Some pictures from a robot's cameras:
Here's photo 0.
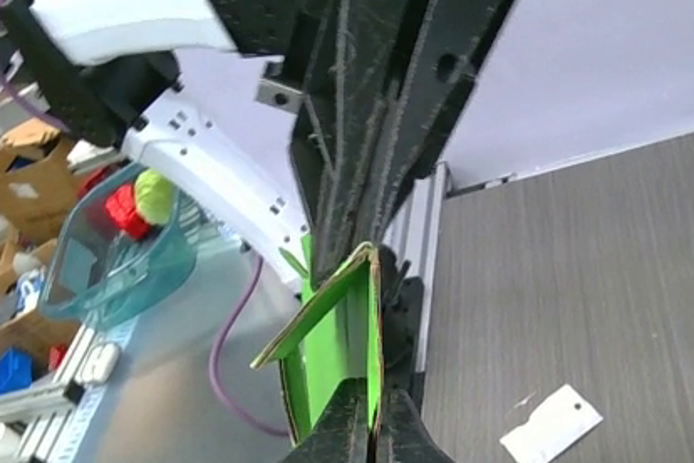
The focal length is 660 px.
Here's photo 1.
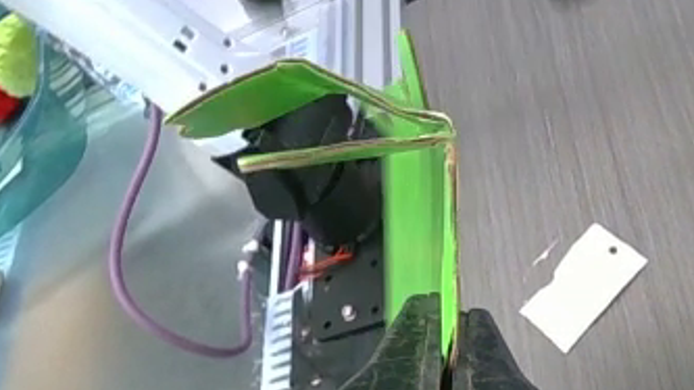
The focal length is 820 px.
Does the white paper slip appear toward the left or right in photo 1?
right
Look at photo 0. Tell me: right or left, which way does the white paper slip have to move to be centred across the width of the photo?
left
